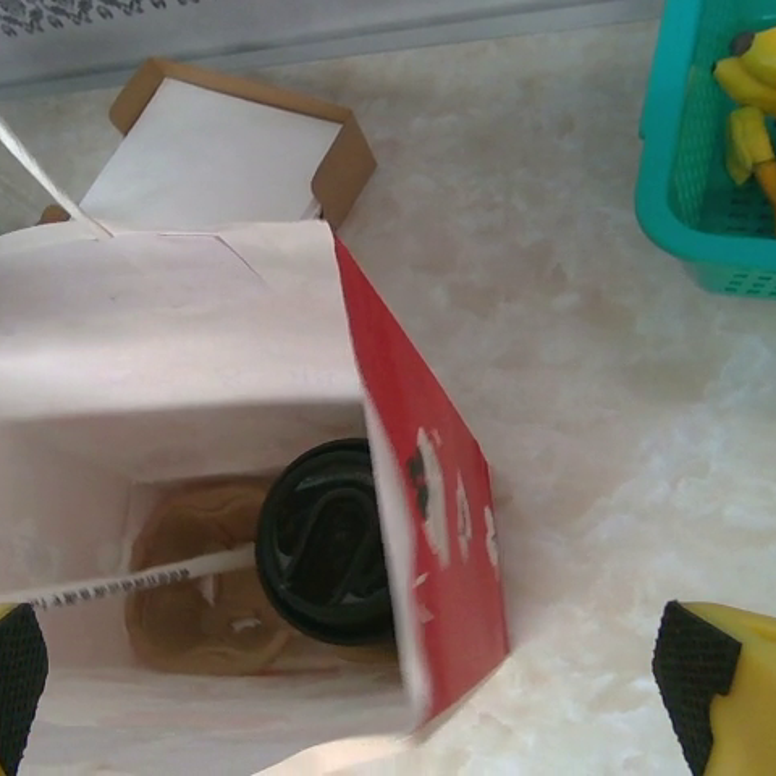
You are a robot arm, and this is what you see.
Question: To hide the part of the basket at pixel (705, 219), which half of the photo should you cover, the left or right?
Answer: right

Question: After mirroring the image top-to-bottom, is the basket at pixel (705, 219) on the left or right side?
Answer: right

